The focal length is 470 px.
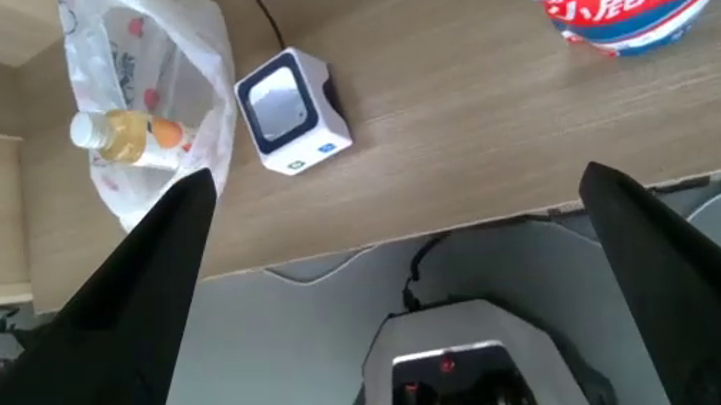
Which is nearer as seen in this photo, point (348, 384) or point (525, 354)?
point (525, 354)

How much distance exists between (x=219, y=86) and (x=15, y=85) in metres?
0.56

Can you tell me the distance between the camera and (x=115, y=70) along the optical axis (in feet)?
2.03

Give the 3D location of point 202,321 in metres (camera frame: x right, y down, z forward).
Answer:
(-0.543, 0.408, 1.596)

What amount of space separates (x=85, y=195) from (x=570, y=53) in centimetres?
74.0

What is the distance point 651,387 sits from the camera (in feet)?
3.20

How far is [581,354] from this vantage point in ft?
3.39

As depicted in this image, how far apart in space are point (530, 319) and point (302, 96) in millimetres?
840

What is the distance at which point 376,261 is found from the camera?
129.2cm

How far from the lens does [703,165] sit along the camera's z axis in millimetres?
387

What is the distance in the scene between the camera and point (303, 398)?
1388 millimetres

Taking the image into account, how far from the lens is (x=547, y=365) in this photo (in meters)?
0.93

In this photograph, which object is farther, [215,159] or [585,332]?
[585,332]

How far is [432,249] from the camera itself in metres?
1.21

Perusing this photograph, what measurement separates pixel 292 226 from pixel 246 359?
1.08 metres

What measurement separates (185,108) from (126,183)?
132 mm

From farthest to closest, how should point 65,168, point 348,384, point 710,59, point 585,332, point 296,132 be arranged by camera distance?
1. point 348,384
2. point 585,332
3. point 65,168
4. point 296,132
5. point 710,59

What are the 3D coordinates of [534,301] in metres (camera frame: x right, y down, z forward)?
(0.406, 0.230, 1.086)

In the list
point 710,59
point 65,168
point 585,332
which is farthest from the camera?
point 585,332

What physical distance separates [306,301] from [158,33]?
91.9 cm

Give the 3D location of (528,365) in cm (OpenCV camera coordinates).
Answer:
(33.4, 32.4, 92.1)

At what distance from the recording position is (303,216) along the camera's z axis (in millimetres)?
562

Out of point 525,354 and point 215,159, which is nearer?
point 215,159
